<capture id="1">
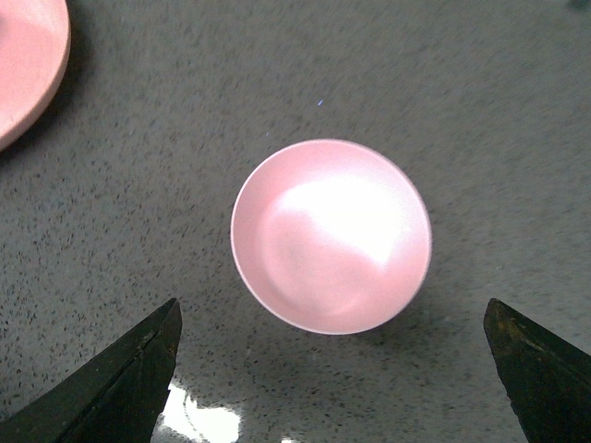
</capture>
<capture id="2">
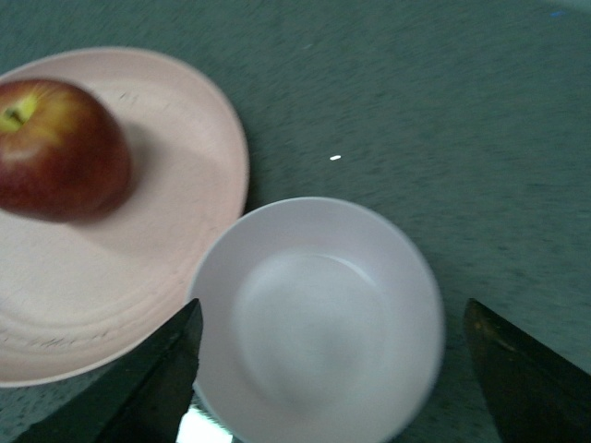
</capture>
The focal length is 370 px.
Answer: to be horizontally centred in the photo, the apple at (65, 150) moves right.
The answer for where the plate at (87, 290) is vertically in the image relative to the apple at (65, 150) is down.
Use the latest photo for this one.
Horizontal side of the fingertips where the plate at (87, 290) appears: left
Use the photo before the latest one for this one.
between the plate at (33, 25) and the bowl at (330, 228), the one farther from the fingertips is the plate.
